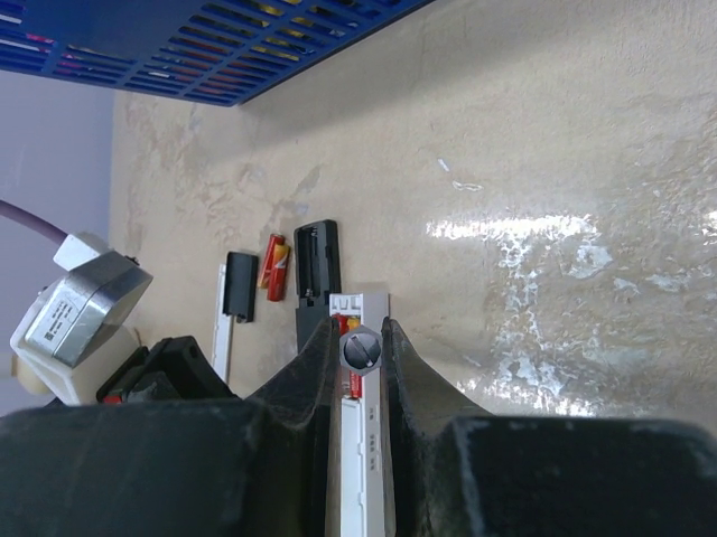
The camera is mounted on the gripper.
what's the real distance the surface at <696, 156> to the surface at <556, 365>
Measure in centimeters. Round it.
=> approx 9 cm
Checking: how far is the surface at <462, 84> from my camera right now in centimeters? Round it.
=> Estimated at 22 cm.
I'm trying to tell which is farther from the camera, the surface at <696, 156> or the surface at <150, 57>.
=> The surface at <150, 57>, by depth.
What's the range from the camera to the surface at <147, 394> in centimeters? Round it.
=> Looks like 20 cm.
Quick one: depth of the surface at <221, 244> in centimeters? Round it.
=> I'd say 41 cm.
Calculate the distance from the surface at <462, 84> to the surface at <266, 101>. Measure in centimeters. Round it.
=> About 20 cm, straight-line.
